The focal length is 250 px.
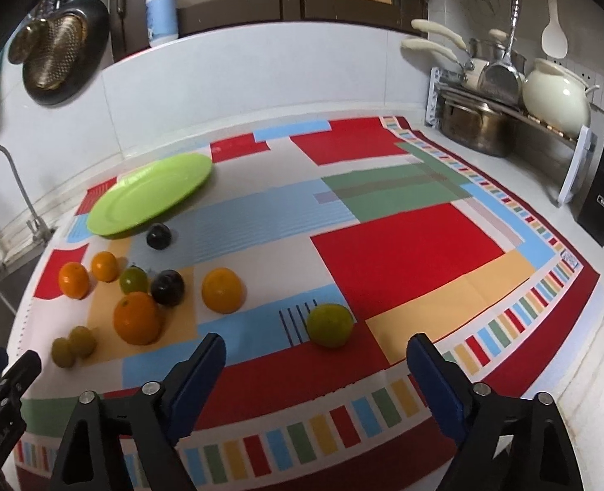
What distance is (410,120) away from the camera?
53.3 cm

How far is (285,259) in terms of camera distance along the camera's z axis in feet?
0.711

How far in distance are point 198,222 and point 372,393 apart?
0.787 ft

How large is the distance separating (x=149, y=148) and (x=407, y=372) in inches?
21.10

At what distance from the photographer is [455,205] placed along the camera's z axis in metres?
0.268

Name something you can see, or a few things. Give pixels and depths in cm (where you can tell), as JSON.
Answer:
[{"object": "cream kettle", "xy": [556, 91]}, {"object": "plate", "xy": [149, 194], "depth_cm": 33.2}, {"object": "yellow-green fruit", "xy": [330, 324], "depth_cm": 14.5}]

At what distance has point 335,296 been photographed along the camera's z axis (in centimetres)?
18.4

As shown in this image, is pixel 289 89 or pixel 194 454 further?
pixel 289 89

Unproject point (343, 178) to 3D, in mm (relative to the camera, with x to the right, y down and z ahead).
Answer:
(54, -87, 321)

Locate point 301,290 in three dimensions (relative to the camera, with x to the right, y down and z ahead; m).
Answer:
(-0.001, 0.034, 0.190)

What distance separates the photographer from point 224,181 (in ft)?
1.119

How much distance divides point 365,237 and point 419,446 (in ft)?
0.587

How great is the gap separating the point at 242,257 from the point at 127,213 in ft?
0.722

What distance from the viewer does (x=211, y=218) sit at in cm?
27.3

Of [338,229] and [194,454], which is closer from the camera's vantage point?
[194,454]

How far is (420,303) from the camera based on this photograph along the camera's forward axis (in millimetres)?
172

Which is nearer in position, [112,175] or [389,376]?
[389,376]

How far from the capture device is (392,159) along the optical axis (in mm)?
367
